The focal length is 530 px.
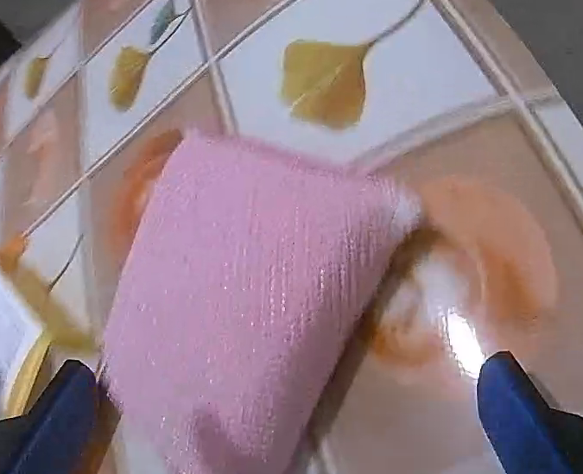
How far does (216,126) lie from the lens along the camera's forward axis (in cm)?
21.7

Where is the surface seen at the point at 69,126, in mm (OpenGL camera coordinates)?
(-136, 67, -301)

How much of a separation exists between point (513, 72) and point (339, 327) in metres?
0.100

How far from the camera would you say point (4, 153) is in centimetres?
35.4

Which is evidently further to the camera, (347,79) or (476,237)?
(347,79)

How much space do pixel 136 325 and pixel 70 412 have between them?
7.2 centimetres

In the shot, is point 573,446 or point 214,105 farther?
point 214,105

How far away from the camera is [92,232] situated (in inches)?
9.92

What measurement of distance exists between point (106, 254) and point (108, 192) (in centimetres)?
3.3

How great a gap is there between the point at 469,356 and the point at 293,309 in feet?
0.159

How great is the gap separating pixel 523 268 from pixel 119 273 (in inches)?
6.70

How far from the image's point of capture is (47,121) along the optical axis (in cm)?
32.3

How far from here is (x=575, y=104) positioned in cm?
58.9

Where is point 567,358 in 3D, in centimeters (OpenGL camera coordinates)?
(6.9, -3.1, -11.9)

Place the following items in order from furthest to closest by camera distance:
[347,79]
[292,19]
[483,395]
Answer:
[292,19], [347,79], [483,395]

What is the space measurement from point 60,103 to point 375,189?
258 millimetres

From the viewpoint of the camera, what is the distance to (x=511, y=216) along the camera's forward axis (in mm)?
139

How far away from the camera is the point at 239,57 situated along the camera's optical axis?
22.2 cm

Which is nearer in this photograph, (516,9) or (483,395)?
(483,395)

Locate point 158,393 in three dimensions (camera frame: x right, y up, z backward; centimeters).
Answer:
(-4.2, -5.0, -16.1)

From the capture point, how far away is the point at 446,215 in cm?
14.7

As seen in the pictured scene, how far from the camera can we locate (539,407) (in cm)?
8.9

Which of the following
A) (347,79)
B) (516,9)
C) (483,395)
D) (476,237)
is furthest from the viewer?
(516,9)
